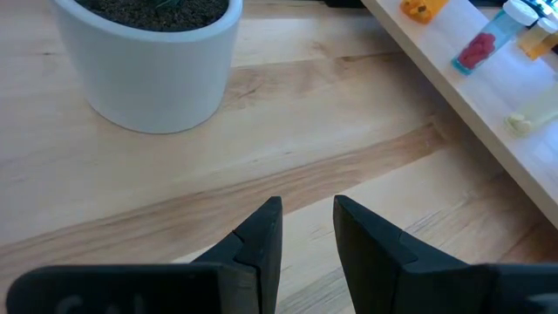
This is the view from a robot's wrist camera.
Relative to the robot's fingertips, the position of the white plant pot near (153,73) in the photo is higher.
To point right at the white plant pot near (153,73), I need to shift 7 cm to the left and 5 cm up.
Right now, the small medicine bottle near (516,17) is 25 cm from the gripper tips.
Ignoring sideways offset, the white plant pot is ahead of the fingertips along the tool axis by 5 cm.
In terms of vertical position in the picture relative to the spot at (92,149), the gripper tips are further down.
